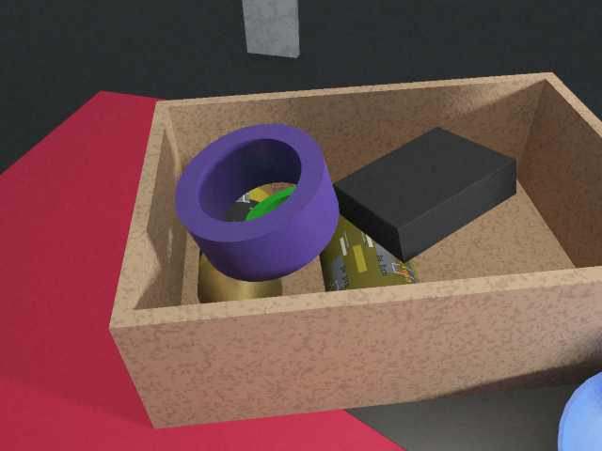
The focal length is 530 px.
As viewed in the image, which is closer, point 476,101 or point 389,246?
point 389,246

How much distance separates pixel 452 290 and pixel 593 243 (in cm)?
21.2

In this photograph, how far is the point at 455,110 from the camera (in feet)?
1.686

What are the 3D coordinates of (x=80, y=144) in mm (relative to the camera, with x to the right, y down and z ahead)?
(-277, -102, 659)

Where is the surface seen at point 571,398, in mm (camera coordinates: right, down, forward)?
(178, 114, 346)

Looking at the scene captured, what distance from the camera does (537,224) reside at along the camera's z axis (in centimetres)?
52.2

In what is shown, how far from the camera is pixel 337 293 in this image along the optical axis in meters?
0.312

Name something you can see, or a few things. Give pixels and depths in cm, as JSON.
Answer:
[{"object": "box", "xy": [425, 191], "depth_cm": 37.8}]

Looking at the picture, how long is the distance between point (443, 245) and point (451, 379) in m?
0.162

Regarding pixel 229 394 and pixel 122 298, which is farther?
pixel 229 394

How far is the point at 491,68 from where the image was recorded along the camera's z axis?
231.0 cm

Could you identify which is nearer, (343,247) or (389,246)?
(389,246)

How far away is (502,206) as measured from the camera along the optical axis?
21.39 inches

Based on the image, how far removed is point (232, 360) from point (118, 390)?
12.8cm

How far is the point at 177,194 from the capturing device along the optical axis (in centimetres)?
36.6

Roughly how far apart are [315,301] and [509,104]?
32.9cm

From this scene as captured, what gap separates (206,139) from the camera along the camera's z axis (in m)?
0.508

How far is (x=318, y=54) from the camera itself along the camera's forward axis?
8.086ft
